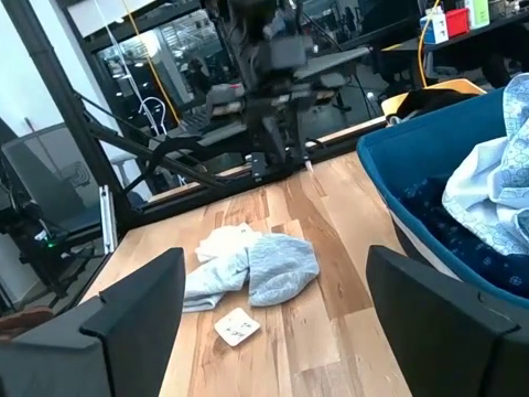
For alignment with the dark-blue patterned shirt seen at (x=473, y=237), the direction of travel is right.
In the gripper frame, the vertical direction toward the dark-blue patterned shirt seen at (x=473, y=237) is down.
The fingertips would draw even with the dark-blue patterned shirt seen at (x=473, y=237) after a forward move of 11 cm.
